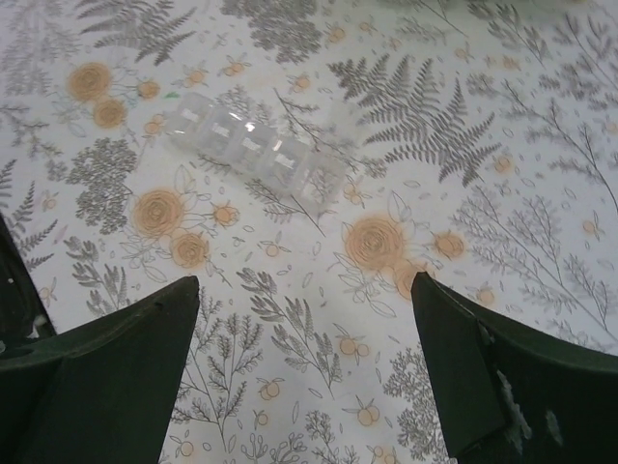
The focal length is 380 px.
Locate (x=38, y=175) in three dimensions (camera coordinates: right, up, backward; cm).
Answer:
(-22.6, 5.1, -31.3)

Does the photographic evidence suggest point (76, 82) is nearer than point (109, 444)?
No

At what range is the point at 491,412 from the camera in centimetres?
8.6

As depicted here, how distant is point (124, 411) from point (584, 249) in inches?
12.29

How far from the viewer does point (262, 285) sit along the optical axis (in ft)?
0.922

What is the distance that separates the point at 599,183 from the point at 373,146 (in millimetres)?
176

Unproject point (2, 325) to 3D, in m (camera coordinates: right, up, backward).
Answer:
(-0.233, -0.067, -0.284)

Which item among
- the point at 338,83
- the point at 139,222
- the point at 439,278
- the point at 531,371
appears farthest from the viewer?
the point at 338,83

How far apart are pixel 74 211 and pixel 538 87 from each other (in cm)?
39.5

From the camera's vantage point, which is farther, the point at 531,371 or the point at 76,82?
the point at 76,82

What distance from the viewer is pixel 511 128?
30.5 cm

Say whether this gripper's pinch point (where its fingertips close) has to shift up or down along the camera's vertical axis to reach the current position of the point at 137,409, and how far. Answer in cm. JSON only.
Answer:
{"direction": "down", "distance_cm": 2.6}

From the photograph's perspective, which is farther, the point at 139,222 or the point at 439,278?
the point at 139,222

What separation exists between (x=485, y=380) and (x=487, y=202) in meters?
0.230

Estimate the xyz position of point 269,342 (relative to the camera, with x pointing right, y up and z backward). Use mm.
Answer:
(-28, -76, -270)

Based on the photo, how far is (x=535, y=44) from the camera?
1.066ft

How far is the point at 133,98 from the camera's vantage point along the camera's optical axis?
328 millimetres

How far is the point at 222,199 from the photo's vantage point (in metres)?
0.300

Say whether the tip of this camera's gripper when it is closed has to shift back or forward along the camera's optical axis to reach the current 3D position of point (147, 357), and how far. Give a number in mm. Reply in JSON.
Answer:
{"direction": "back", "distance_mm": 47}

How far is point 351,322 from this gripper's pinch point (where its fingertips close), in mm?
133

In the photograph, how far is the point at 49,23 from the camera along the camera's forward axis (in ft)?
1.160

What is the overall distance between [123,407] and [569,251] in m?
0.303

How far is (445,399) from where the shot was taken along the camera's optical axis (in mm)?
115

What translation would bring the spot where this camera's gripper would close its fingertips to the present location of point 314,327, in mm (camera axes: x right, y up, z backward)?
(5, -46, -122)

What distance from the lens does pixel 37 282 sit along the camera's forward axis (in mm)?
289

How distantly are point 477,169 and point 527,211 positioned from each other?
4.9 cm

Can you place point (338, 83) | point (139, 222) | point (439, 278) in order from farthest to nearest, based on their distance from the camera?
1. point (338, 83)
2. point (139, 222)
3. point (439, 278)
